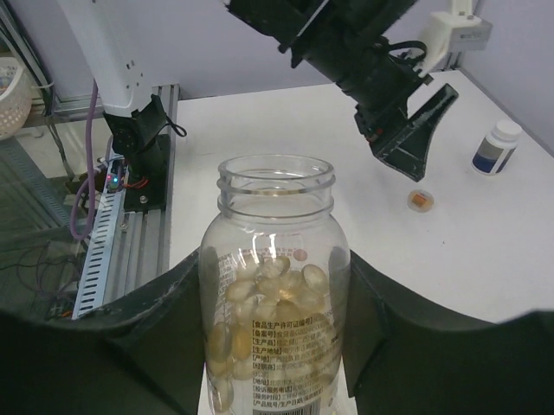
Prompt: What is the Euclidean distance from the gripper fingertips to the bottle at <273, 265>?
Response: about 5.5 cm

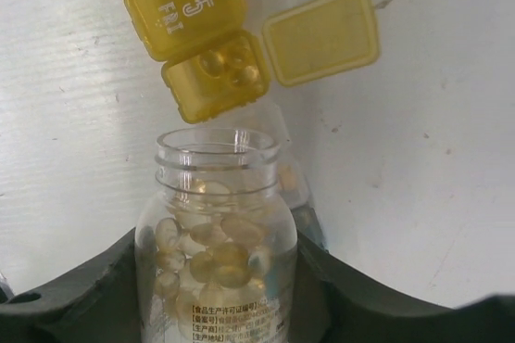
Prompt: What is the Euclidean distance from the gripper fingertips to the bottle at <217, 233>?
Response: about 6.0 cm

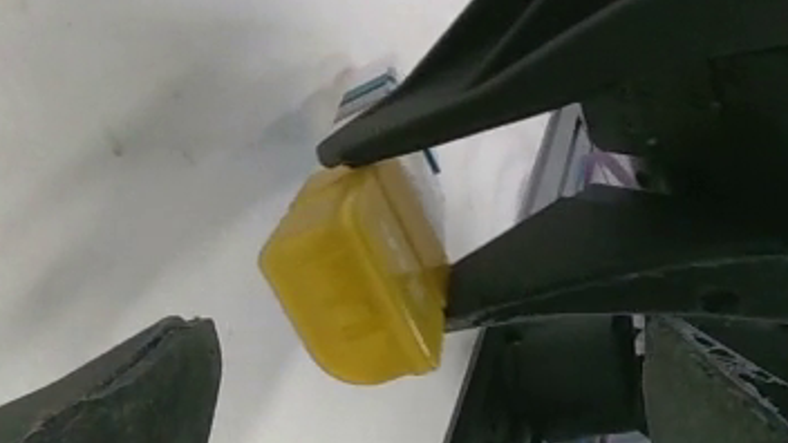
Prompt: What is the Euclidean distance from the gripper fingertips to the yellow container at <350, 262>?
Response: about 3.1 cm

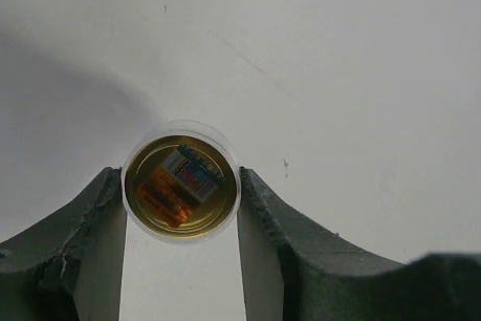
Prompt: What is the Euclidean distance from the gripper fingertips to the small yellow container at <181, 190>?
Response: about 1.5 cm

